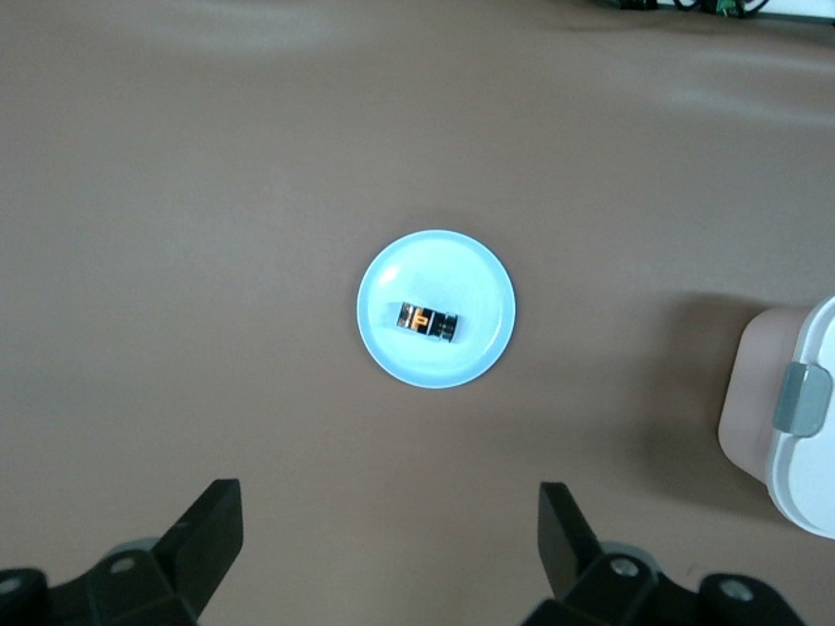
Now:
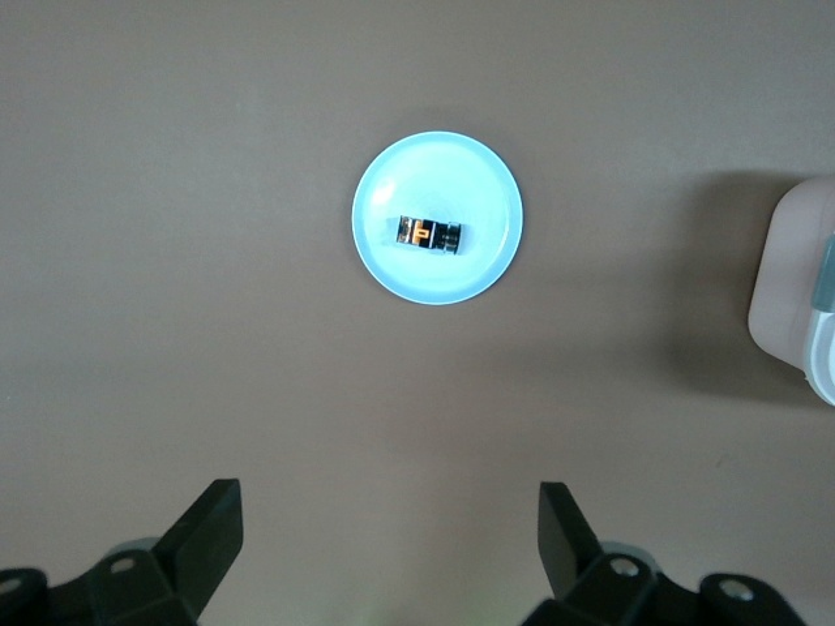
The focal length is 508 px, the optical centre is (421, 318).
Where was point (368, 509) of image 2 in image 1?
[338, 586]
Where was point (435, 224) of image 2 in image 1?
[433, 313]
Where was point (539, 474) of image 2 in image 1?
[512, 565]
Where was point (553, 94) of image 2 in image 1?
[550, 209]
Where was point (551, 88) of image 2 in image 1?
[548, 204]
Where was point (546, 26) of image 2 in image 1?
[547, 152]
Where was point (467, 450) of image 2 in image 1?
[443, 534]
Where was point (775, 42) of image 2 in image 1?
[743, 188]
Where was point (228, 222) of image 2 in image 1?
[242, 290]
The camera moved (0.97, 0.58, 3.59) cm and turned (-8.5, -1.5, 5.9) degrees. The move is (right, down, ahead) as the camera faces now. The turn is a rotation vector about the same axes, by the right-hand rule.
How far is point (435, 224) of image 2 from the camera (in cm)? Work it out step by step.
Same point in image 1: (433, 313)
Lens distortion: small
Corrected for the turn = (433, 313) rotated by (8.5, 1.5, -5.9) degrees = (442, 235)
Disparity in y = 235 - 224 = 11 px
Pixels from centre = 235 - 318 = -83 px
Depth = (focal length × move down - pixels from centre × move ahead) / disparity = (508 × 0.58 - (-83) × 3.59) / 11 = (294.64 - (-297.97)) / 11 = 592.61 / 11 = 53.9 cm
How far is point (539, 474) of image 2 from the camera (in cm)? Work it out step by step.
Same point in image 1: (512, 565)
Lens distortion: small
Corrected for the turn = (512, 565) rotated by (8.5, 1.5, -5.9) degrees = (540, 468)
Disparity in y = 468 - 474 = -6 px, too small to triangulate
Depth by eye ≈ 62.2 cm
